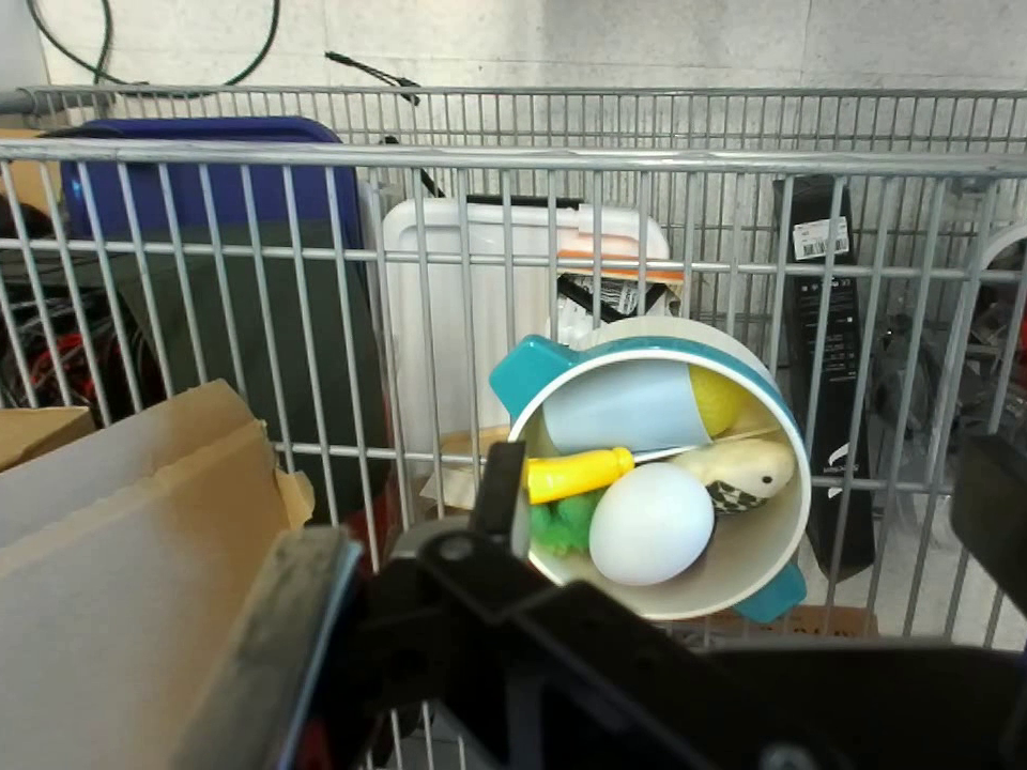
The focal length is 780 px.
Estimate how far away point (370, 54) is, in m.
1.020
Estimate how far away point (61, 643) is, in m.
0.321
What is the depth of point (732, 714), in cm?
7.4
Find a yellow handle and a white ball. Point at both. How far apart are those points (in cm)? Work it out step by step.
Yellow handle: pixel (573, 474), depth ≈ 31.1 cm
White ball: pixel (654, 511), depth ≈ 29.9 cm
Difference in the image plane ≈ 3.4 cm
Depth difference = 31.1 - 29.9 = 1.2 cm
Total distance = sqrt(difference in the image plane^2 + depth difference^2) = sqrt(3.4^2 + 1.2^2) = 3.6 cm
